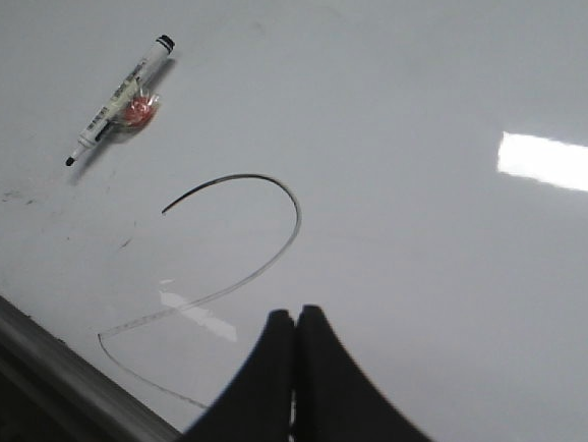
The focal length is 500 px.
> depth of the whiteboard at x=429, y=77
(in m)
0.360 m.
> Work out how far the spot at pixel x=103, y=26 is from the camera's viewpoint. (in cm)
49.5 cm.
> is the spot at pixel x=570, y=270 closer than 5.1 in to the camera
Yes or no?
No.
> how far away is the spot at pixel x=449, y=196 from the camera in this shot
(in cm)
32.3 cm.
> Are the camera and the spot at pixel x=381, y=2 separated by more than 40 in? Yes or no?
No.
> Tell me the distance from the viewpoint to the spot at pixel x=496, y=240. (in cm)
30.3 cm.
